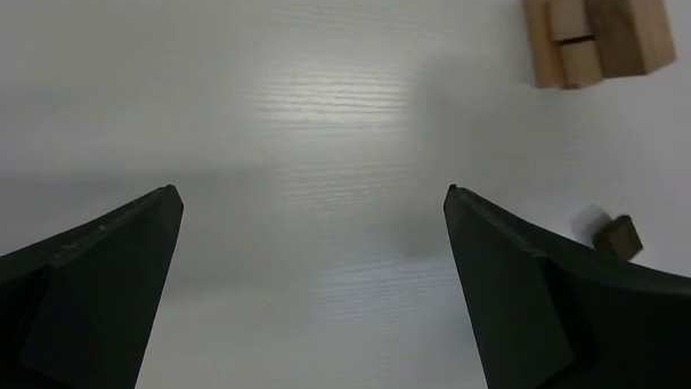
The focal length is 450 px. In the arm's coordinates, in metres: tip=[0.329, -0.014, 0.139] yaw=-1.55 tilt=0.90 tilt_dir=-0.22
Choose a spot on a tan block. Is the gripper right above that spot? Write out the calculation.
Tan block: pixel (628, 16)
Where the gripper would land: (255, 171)
Error right in the picture ≈ 0.225 m
Error up in the picture ≈ 0.094 m
Picture right, in the arm's axes = (cos(yaw), sin(yaw)) = (cos(-1.55), sin(-1.55)) = (0.021, -1.000)
Picture up, in the arm's axes = (-sin(yaw), cos(yaw)) = (1.000, 0.021)
Move = error right × picture right + error up × picture up = 0.225 × (0.021, -1.000) + 0.094 × (1.000, 0.021) = (0.099, -0.223) m
Target = tip + move = (0.329, -0.014) + (0.099, -0.223) = (0.428, -0.237) m
Length of the move = √(0.099² + (-0.223)²) = 0.244 m
Lined up (within 0.02 m)? 0.244 ≥ 0.02, so no
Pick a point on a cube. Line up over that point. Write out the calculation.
Cube: pixel (568, 15)
Where the gripper would land: (255, 171)
Error right in the picture ≈ 0.216 m
Error up in the picture ≈ 0.106 m
Picture right, in the arm's axes = (cos(yaw), sin(yaw)) = (cos(-1.55), sin(-1.55)) = (0.021, -1.000)
Picture up, in the arm's axes = (-sin(yaw), cos(yaw)) = (1.000, 0.021)
Move = error right × picture right + error up × picture up = 0.216 × (0.021, -1.000) + 0.106 × (1.000, 0.021) = (0.111, -0.214) m
Target = tip + move = (0.329, -0.014) + (0.111, -0.214) = (0.440, -0.228) m
Length of the move = √(0.111² + (-0.214)²) = 0.241 m
Lined up already (within 0.02 m)? 0.241 ≥ 0.02, so no
